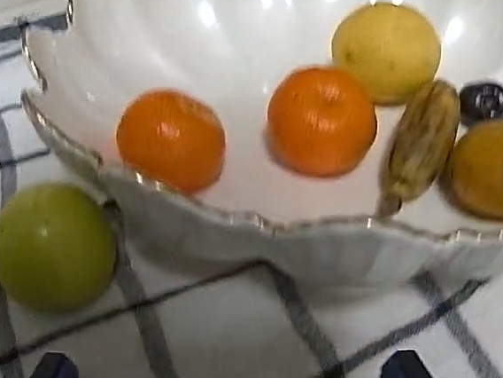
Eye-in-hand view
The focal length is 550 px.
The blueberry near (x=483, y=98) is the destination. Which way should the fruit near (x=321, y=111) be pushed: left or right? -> right
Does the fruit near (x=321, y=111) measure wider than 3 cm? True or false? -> true
